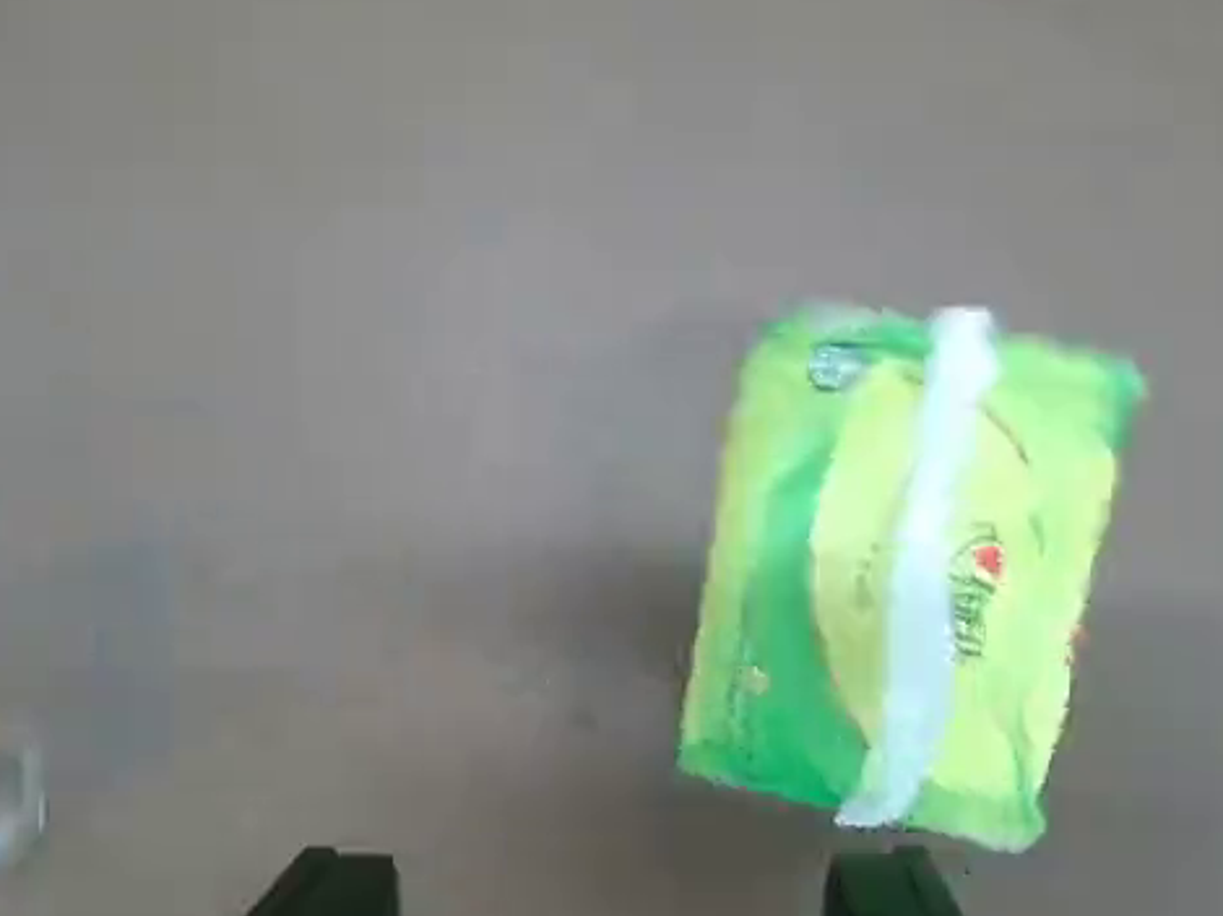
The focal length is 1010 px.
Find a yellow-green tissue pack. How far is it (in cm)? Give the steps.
Pixel: (919, 469)
Opposite edges: (841, 824), (959, 309)
Span in the image = sqrt((959 - 841)^2 + (824 - 309)^2) = 528 px
Physical span: about 12.8 cm
Distance = focal length * physical span / span in the image = 1010 * 12.8 / 528 = 24.5 cm
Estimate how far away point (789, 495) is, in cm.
25.6
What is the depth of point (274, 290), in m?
0.31
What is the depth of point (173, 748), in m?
0.32
